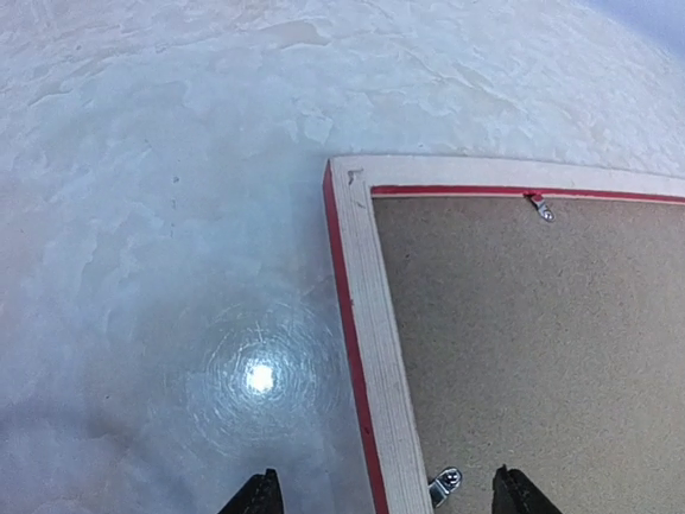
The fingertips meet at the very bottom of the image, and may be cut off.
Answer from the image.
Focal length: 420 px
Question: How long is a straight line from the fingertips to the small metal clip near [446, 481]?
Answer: around 54 millimeters

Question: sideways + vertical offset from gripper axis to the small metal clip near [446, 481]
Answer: 23 millimeters to the right / 37 millimeters down

